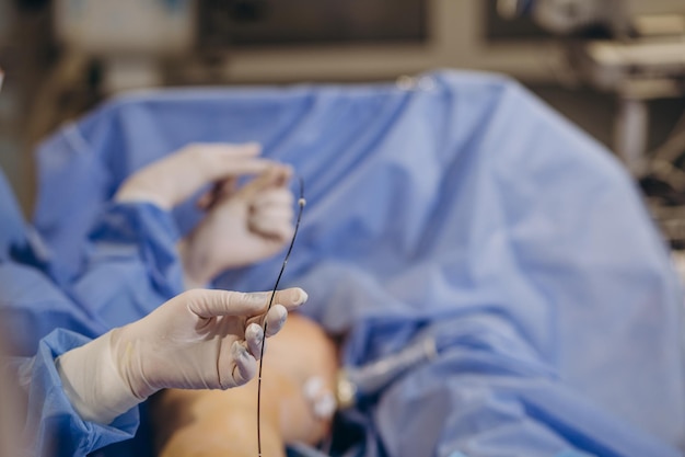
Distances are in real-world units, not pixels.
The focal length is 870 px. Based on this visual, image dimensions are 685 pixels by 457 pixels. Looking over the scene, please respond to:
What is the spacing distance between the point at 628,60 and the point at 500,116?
987mm

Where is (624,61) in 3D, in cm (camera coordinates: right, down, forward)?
(66, -39, 205)

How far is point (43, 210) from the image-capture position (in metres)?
1.22

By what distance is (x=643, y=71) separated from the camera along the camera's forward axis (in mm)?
2070

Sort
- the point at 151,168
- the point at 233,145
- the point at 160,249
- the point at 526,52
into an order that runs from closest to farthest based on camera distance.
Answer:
the point at 160,249
the point at 151,168
the point at 233,145
the point at 526,52

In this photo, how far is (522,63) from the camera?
3441 millimetres

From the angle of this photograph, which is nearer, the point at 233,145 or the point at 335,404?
the point at 335,404

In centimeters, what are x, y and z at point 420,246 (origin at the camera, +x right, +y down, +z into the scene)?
(10, 2, 117)

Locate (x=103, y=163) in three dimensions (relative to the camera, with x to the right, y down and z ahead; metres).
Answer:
(-0.34, -0.09, 1.25)

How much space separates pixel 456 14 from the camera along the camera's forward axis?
3504 mm

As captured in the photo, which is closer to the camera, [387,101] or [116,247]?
[116,247]

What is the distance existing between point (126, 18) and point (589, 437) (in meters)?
2.75

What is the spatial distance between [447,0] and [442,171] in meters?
2.45

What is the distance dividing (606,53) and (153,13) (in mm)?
1781

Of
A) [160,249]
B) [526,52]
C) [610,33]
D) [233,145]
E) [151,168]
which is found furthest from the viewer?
[526,52]

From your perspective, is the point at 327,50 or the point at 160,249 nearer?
the point at 160,249

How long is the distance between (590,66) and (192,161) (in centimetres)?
140

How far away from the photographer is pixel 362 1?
3.60 metres

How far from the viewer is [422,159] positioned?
121cm

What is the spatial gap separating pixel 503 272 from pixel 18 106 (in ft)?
7.71

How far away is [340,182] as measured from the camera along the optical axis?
1219 mm

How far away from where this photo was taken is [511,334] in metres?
1.01

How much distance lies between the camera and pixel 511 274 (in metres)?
1.12
